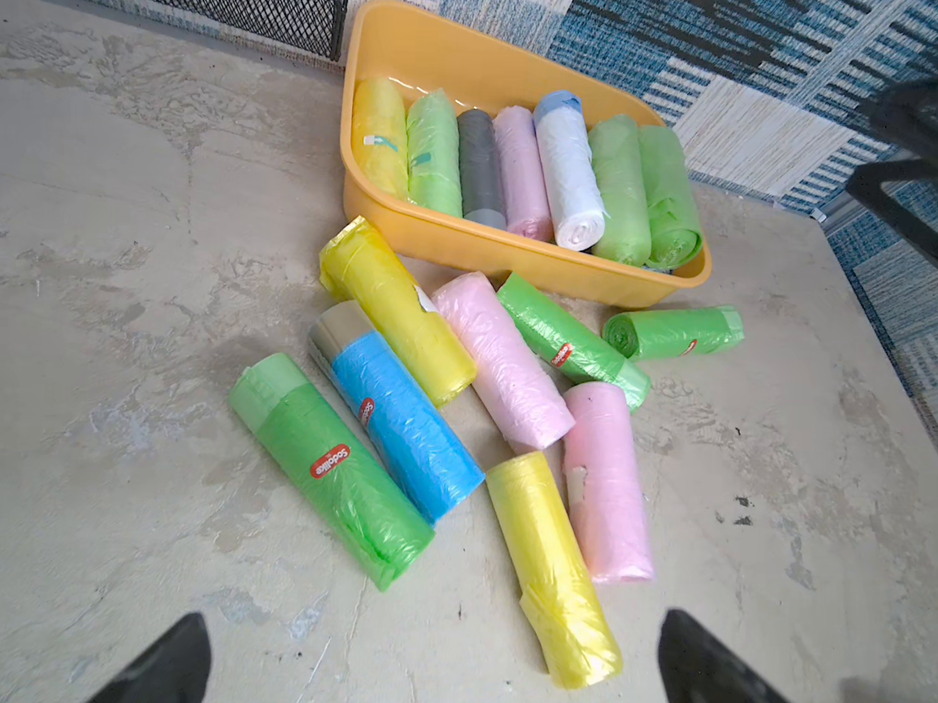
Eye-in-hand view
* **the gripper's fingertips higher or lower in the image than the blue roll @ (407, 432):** Lower.
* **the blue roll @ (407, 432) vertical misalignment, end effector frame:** 3.0 in down.
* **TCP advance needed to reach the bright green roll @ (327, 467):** 5.9 in.
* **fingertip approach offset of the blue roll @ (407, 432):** 7.0 in.
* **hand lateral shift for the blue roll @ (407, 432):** 0.7 in to the left.
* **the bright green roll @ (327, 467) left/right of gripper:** Left.
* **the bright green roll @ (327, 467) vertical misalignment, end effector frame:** 3.1 in down.
